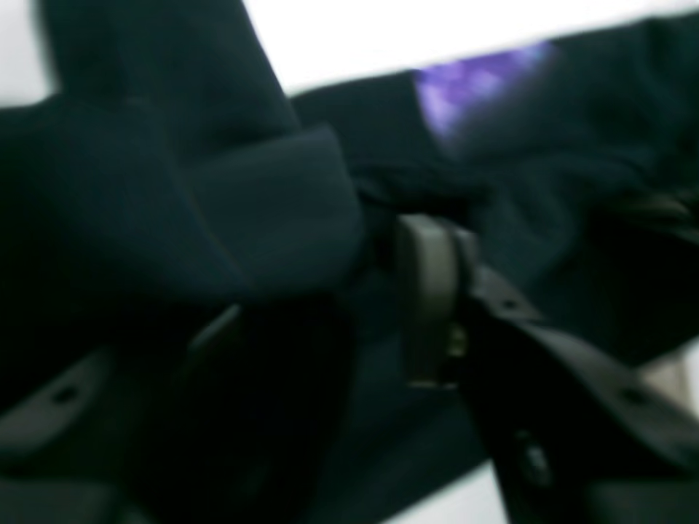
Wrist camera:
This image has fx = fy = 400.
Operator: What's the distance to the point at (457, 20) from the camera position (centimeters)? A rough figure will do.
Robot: Approx. 20 centimetres.
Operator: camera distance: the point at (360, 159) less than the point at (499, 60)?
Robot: Yes.
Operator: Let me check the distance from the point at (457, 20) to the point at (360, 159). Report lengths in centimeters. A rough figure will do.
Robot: Approx. 11 centimetres.
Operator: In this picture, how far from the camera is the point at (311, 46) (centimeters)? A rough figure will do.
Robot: Approx. 18 centimetres.
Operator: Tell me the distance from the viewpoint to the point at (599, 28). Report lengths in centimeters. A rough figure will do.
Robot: Approx. 21 centimetres.
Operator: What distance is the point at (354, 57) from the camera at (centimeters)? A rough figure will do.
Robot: Approx. 18 centimetres.
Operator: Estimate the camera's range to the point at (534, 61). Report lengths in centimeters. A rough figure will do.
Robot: Approx. 20 centimetres.
